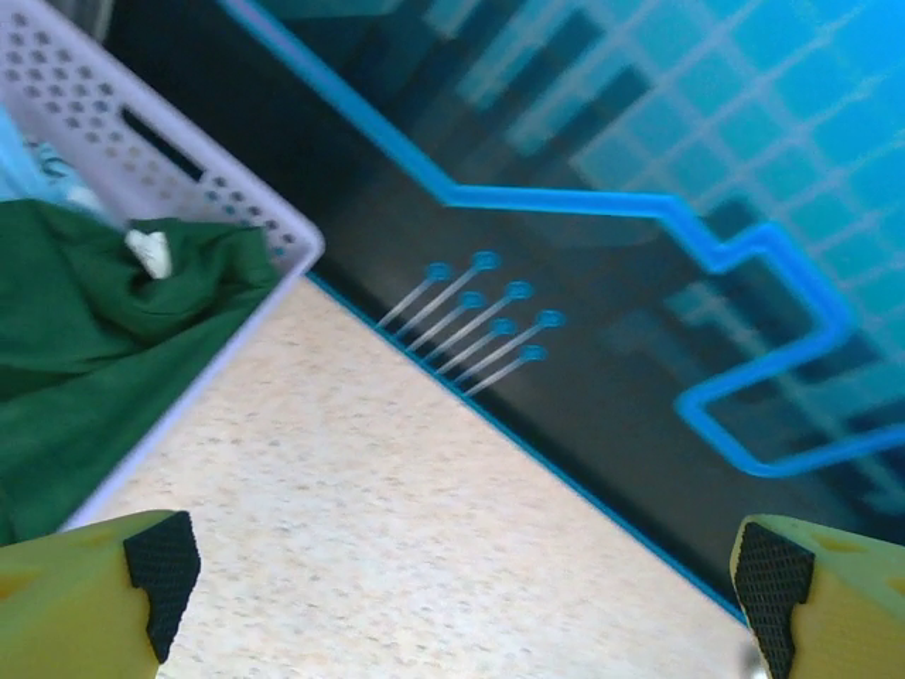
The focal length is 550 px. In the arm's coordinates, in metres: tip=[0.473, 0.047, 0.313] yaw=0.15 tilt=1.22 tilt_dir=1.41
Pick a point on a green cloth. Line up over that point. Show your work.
Green cloth: pixel (105, 343)
Going straight down, the gripper lands at: (96, 670)
Gap right in the image ~ -0.060 m
Gap up in the image ~ 0.138 m
Image right, in the arm's axes = (cos(yaw), sin(yaw)) = (cos(0.15), sin(0.15)) = (0.989, 0.149)
Image up, in the arm's axes = (-sin(yaw), cos(yaw)) = (-0.149, 0.989)
Move = gap right * image right + gap up * image up = -0.060 * (0.989, 0.149) + 0.138 * (-0.149, 0.989) = (-0.080, 0.128) m
New position = tip + move = (0.473, 0.047) + (-0.080, 0.128) = (0.393, 0.175) m
Distance to move = sqrt((-0.080)**2 + 0.128**2) = 0.151 m
Already lined up (within 0.02 m)? 0.151 >= 0.02, so no
